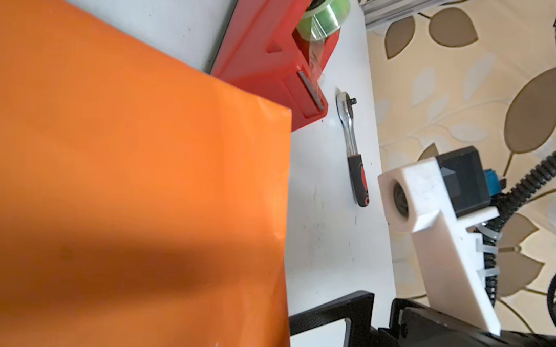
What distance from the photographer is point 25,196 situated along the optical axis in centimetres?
7.3

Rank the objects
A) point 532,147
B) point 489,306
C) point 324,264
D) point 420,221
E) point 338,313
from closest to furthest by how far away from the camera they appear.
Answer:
point 489,306 < point 420,221 < point 338,313 < point 324,264 < point 532,147

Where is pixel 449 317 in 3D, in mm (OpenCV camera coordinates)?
(80, 63, 144)

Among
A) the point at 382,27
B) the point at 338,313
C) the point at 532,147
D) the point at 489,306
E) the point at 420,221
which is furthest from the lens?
the point at 382,27

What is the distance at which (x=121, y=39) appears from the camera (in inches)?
3.71

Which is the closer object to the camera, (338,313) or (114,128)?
(114,128)

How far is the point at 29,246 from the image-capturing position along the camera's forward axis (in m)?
0.07

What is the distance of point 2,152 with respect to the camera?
0.07 m

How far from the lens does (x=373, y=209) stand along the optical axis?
52.5 cm

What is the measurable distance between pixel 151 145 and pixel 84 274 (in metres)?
0.03

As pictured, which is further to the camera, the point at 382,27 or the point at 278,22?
the point at 382,27

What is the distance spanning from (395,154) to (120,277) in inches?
25.46

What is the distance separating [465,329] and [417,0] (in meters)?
0.69

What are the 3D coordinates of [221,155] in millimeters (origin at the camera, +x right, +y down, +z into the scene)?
(-17, -5, 116)

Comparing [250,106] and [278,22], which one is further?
[278,22]

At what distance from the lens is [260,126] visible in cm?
13.5

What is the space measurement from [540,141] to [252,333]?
2.078 ft

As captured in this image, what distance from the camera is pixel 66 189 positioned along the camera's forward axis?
79mm

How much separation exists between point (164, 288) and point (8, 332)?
1.23 inches

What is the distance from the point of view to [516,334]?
139mm

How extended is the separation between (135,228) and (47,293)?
2.1 cm

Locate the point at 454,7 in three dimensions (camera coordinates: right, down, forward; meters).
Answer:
(0.346, -0.301, 0.651)

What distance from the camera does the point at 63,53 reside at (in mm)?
83
